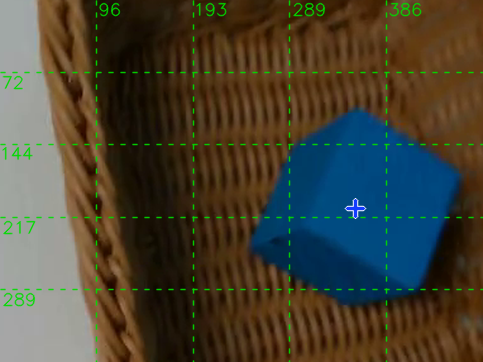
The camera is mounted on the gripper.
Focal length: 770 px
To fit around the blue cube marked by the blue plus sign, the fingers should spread seven centimetres.
